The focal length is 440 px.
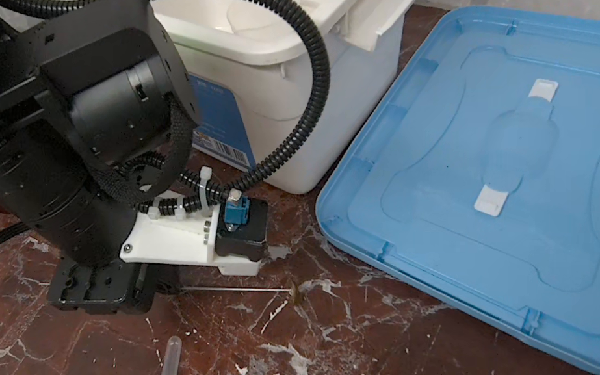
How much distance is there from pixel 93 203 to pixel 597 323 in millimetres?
332

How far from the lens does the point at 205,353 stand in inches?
13.24

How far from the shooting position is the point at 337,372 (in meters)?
0.32

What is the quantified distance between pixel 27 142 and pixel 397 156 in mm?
316

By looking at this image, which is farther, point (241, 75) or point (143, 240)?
point (241, 75)

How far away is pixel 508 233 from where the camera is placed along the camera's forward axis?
36.6 centimetres

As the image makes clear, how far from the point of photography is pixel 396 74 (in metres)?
0.50

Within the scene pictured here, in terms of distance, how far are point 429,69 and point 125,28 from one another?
0.38 meters

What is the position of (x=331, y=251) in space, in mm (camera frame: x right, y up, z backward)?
(23, -51, -380)

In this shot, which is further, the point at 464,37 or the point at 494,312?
the point at 464,37

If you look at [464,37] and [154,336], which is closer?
[154,336]

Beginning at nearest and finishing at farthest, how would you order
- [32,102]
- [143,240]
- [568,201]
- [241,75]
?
[32,102] → [143,240] → [241,75] → [568,201]

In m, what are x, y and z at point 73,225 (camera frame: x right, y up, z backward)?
(-0.134, -0.021, -0.242)

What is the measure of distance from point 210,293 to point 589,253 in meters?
0.29

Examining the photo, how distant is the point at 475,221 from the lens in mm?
375

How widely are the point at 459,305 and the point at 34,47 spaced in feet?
1.02

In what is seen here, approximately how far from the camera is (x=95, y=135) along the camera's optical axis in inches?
8.16

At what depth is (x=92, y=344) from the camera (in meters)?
0.35

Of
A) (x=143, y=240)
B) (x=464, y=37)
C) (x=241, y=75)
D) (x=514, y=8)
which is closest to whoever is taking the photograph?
(x=143, y=240)

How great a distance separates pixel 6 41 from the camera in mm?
207

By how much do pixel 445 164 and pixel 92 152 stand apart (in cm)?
30.8

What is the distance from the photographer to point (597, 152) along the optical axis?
0.40m

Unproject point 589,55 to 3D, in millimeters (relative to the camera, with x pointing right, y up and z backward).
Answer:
(278, 121, -474)
